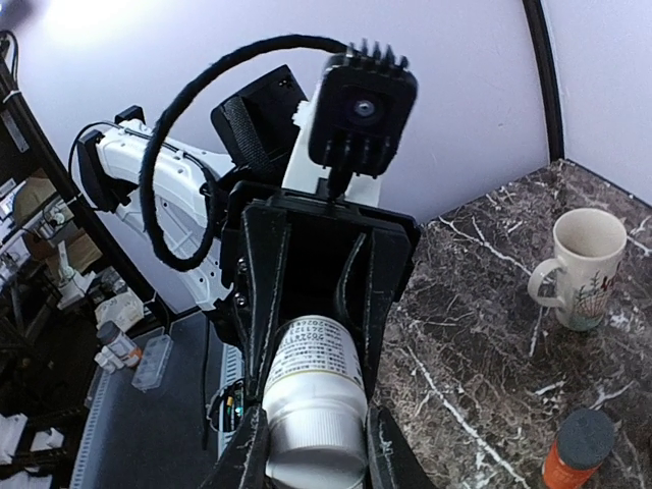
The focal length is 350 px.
to get centred horizontally in the frame, the bottle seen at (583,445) needs to go left.
As the camera sees it, getting the beige mug seen at (589,236) to the bottle seen at (583,445) takes a move of 12.3 centimetres to the left, 16.9 centimetres down and 15.0 centimetres back.
